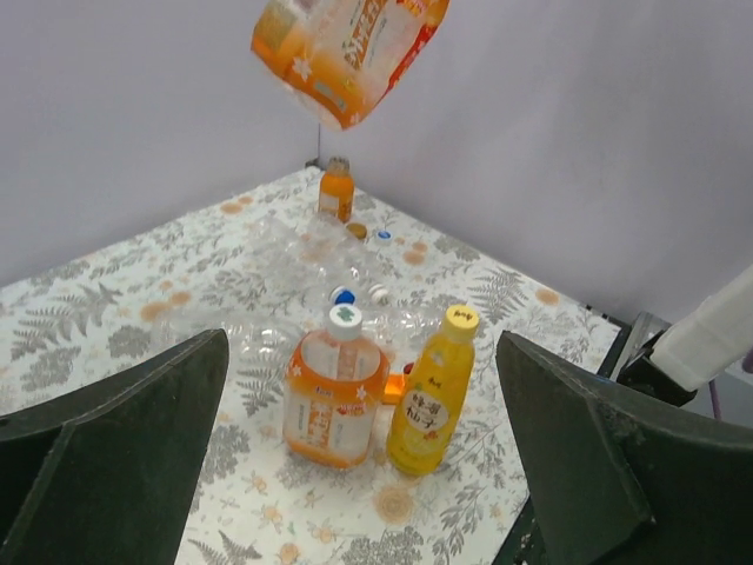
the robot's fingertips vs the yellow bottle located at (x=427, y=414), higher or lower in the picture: higher
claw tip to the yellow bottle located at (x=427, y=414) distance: 31.7 cm
